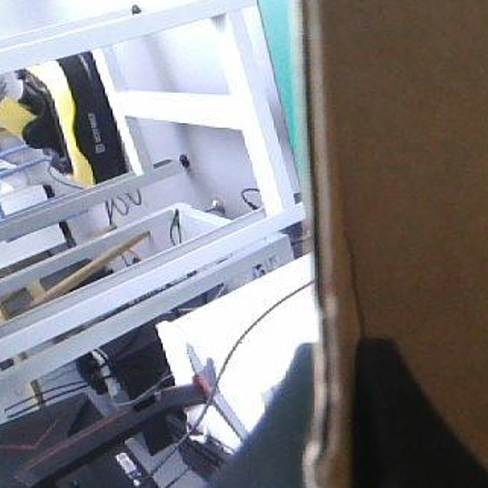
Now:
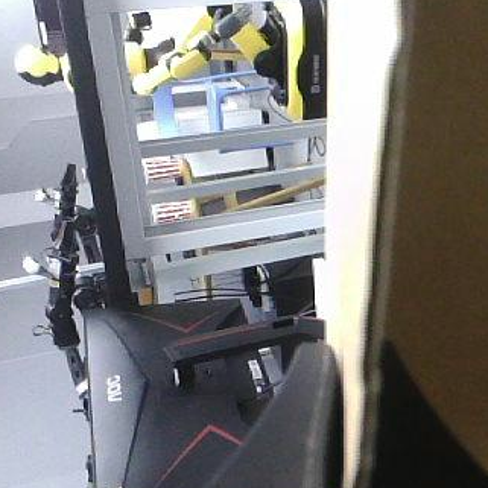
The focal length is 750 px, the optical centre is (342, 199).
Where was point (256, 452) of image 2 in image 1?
on the gripper
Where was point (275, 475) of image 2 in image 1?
on the gripper
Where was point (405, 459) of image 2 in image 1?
on the gripper
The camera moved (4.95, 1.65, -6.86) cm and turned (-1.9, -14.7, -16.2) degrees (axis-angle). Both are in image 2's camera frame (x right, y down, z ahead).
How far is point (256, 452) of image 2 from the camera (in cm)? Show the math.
In image 1: it moves with the camera, so can't triangulate
Estimated depth ~ 8.4 cm
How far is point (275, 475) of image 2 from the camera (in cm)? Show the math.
In image 1: it moves with the camera, so can't triangulate
Estimated depth ~ 7.9 cm
